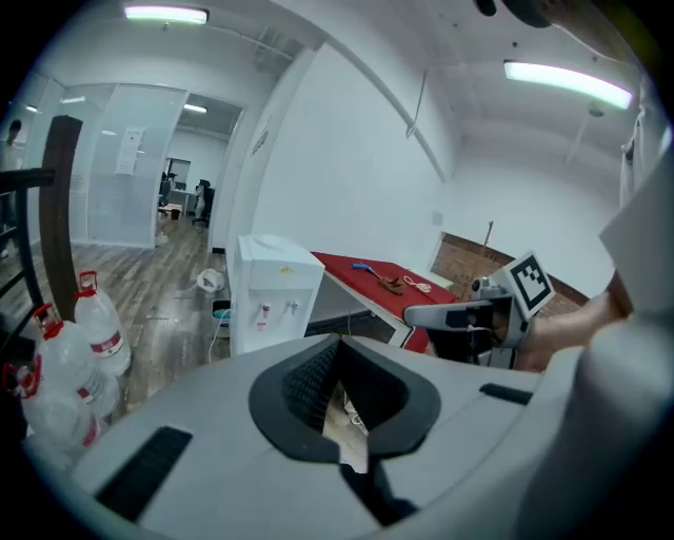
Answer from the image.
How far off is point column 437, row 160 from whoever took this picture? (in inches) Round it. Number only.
61
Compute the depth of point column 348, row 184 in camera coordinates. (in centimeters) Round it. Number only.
103
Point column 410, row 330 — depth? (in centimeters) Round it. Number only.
55
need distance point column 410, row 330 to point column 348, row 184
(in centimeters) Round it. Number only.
98
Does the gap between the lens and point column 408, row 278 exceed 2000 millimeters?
no
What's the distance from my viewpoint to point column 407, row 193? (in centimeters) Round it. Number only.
148
